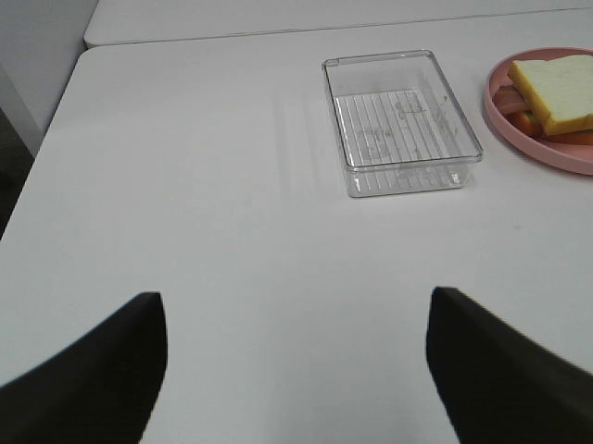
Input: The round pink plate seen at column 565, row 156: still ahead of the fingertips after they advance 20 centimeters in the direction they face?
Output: yes
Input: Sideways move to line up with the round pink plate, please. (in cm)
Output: From here, 27.9 centimeters right.
